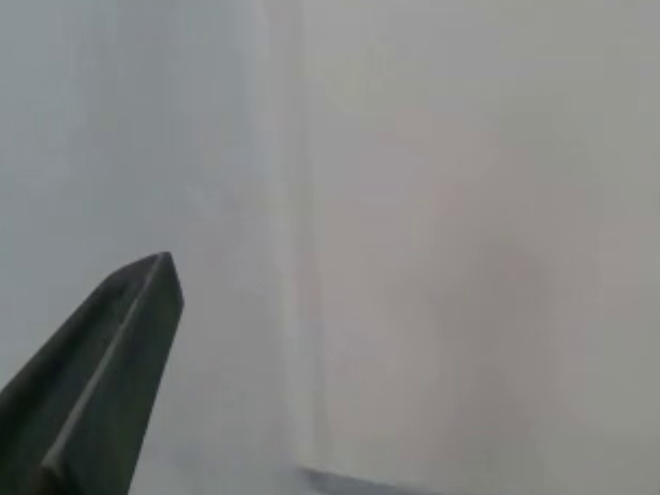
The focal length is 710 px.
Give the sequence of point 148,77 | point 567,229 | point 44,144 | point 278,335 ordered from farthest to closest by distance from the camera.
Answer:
point 278,335 > point 567,229 > point 148,77 > point 44,144

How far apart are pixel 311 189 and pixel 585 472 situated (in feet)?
1.384

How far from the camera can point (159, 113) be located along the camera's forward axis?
1.715ft

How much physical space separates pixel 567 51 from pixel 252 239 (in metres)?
0.322

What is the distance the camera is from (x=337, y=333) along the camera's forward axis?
748 mm

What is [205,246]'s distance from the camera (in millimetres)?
600

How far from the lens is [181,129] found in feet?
1.804

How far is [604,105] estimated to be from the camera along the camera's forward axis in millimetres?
554

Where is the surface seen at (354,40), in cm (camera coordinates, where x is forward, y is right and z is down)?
(59.4, 2.2, -16.8)

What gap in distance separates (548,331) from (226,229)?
0.317 m

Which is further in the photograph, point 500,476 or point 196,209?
point 500,476

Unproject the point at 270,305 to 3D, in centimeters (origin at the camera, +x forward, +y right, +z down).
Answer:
(72.6, -5.9, 5.9)

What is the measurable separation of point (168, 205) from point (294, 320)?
250mm

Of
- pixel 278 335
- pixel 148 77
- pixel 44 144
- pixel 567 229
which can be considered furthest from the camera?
pixel 278 335

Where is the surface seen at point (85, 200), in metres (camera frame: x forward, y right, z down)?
(0.466, -0.153, -0.028)

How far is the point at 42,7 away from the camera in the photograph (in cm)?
41.7

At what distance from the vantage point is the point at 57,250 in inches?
17.55

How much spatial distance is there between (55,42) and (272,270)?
0.340 meters

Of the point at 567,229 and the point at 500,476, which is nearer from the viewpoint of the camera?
the point at 567,229

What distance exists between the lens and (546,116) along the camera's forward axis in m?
0.573

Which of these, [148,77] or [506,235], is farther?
[506,235]

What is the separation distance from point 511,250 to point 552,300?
65 millimetres

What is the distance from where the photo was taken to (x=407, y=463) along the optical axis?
2.653 ft
